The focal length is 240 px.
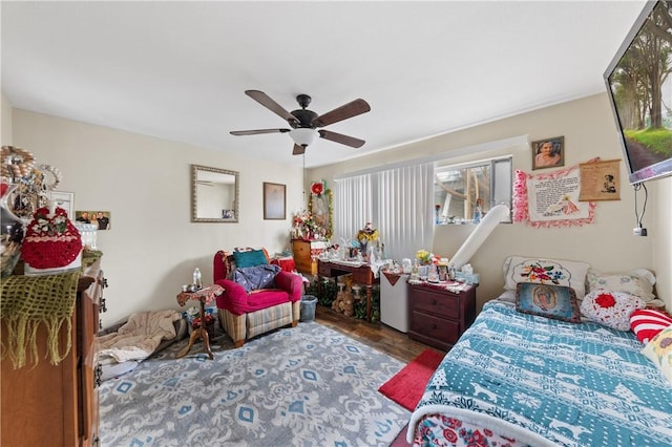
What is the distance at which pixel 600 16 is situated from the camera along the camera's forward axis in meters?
1.33

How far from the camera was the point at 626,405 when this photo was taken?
3.49 ft

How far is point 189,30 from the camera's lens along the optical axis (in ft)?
4.59

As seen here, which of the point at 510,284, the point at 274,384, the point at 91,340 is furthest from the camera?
the point at 510,284

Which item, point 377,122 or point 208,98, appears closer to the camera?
point 208,98

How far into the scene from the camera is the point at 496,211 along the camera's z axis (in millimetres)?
2510

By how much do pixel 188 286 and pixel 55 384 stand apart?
1.98 meters

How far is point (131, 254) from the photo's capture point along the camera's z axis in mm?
2939

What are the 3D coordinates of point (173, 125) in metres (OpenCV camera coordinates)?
(-1.82, -1.10, 2.75)

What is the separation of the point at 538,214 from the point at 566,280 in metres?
0.65

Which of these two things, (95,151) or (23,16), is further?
(95,151)

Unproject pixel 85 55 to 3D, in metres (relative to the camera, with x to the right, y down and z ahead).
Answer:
(-1.63, -1.10, 1.59)

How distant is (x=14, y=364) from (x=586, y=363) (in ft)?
7.98

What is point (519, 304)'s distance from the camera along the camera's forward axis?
2.12 m

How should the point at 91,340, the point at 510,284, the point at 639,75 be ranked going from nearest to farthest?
the point at 91,340 < the point at 639,75 < the point at 510,284

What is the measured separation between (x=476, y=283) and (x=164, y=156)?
409cm

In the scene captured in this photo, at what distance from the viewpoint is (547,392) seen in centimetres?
115

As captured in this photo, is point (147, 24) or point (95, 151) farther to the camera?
point (95, 151)

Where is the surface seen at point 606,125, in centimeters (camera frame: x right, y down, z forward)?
(232, -84, 209)

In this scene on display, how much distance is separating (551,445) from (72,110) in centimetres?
415

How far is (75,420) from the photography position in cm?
77

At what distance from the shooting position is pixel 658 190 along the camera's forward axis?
1.84 metres

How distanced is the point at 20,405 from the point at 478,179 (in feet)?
11.7
